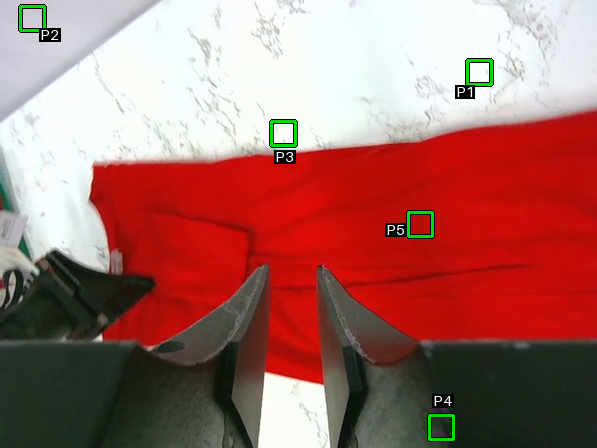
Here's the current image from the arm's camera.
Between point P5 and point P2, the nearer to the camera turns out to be point P5.
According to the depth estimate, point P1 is 11.8 in from the camera.
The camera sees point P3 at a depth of 14.9 in.
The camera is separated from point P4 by 1.3 in.
